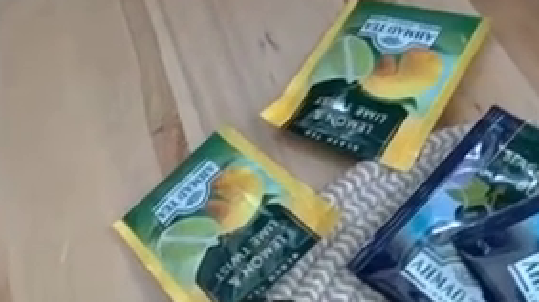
Q: I'd like to know the width of the lemon-lime sachet at <218, 232>. (in m) Round it.
A: Approx. 0.06 m.
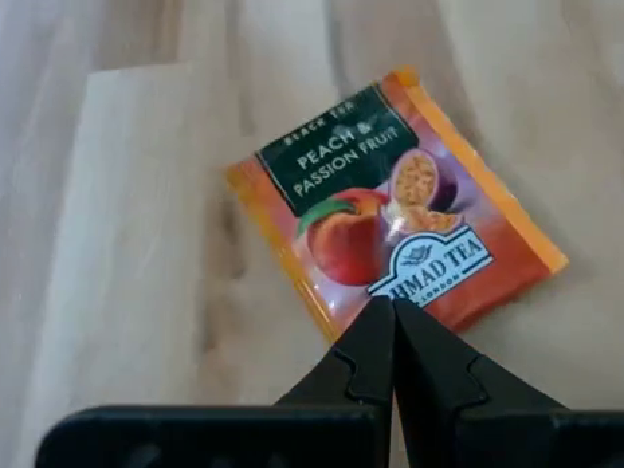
Q: I'd like to know the width of the orange tea sachet at <392, 220>. (in m) Round it.
A: Approx. 0.07 m.
